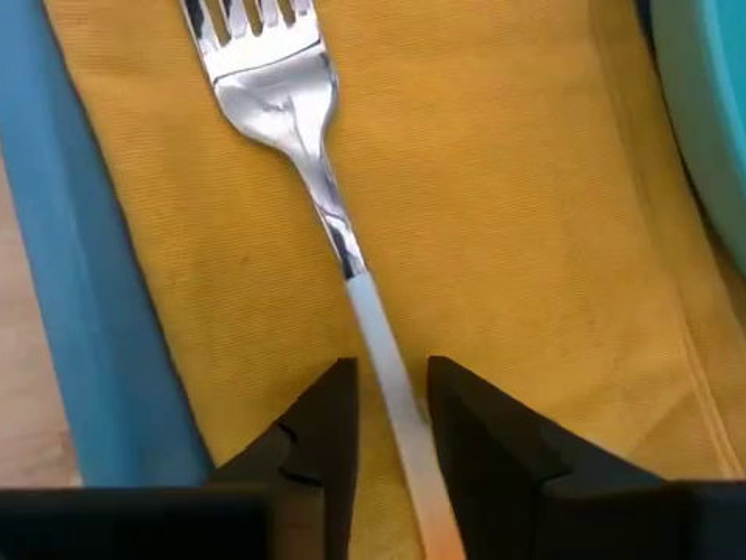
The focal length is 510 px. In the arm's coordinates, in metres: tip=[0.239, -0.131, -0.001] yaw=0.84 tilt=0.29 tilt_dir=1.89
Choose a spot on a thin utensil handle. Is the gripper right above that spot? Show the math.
Thin utensil handle: at (411, 430)
Where the gripper would land: (387, 373)
Error right in the image ≈ 0.003 m
Error up in the image ≈ -0.009 m
Image right, in the arm's axes = (cos(yaw), sin(yaw)) = (cos(0.84), sin(0.84)) = (0.667, 0.745)
Image up, in the arm's axes = (-sin(yaw), cos(yaw)) = (-0.745, 0.667)
Move = error right · image right + error up · image up = 0.003 · (0.667, 0.745) + (-0.009) · (-0.745, 0.667) = (0.009, -0.004) m
Goal = tip + move = (0.239, -0.131) + (0.009, -0.004) = (0.248, -0.135) m
Distance to move = √(0.009² + (-0.004)²) = 0.010 m
Lined up (within 0.02 m)? 0.010 < 0.02, so yes
